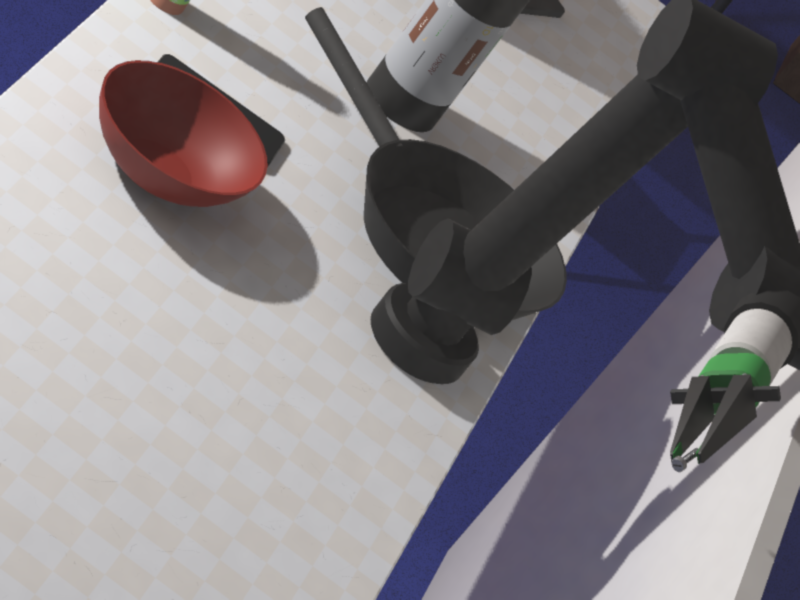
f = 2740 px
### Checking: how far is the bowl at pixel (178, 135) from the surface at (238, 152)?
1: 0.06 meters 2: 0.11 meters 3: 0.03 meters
1: 0.06 meters

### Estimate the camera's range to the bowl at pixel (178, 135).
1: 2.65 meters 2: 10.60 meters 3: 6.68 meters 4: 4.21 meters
1: 2.65 meters

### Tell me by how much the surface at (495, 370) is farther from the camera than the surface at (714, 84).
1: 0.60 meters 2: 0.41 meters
2: 0.41 meters

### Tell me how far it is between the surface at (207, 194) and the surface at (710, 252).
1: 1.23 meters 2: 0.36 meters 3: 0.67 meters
1: 1.23 meters

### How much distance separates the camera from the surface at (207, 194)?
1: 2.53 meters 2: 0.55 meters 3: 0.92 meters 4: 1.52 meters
1: 2.53 meters

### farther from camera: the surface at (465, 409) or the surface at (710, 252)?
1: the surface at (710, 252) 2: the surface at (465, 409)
1: the surface at (710, 252)

